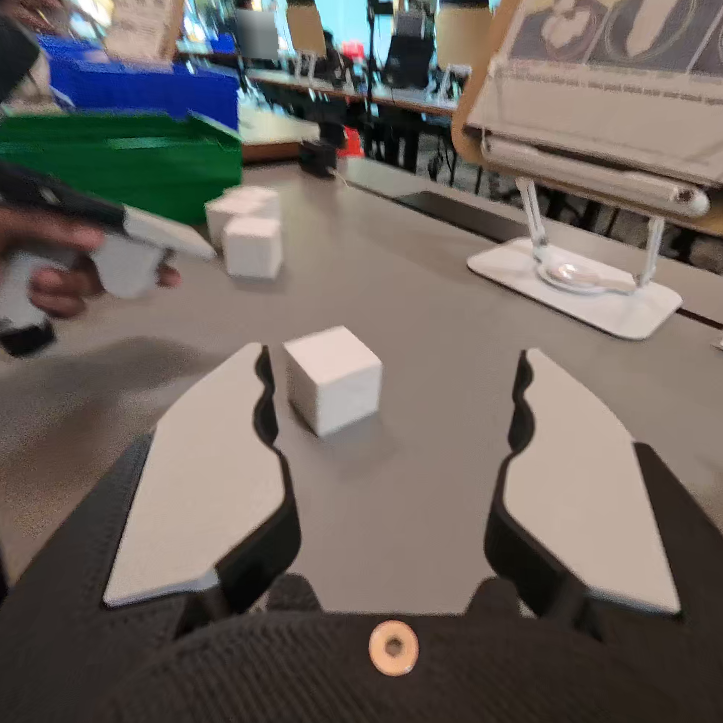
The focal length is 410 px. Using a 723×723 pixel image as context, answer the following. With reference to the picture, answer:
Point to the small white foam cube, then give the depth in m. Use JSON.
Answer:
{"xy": [333, 379], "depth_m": 0.253}

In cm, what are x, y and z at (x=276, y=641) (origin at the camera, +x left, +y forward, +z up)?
(1.0, 5.1, -3.5)

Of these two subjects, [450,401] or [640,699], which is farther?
[450,401]

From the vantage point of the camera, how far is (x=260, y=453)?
0.086 metres

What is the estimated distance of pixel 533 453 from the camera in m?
0.082

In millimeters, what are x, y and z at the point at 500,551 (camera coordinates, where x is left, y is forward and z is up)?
(-26, 72, -35)

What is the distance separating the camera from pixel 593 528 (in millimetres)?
66

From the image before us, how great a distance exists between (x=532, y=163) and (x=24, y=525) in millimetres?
459

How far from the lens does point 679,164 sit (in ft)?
0.994

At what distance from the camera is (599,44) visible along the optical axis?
34.6cm

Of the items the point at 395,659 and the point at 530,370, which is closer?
the point at 395,659

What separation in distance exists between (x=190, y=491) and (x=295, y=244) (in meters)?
0.494

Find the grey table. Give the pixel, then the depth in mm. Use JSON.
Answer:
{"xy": [435, 486], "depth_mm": 248}

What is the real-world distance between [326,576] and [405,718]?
0.177 m

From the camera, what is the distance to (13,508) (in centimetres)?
23.4

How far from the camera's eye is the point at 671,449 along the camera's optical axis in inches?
10.78

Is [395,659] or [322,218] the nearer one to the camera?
[395,659]

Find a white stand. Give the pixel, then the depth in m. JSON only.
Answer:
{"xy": [577, 287], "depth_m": 0.455}

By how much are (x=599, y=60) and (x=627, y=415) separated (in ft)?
1.021

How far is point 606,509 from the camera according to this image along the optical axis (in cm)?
6.9
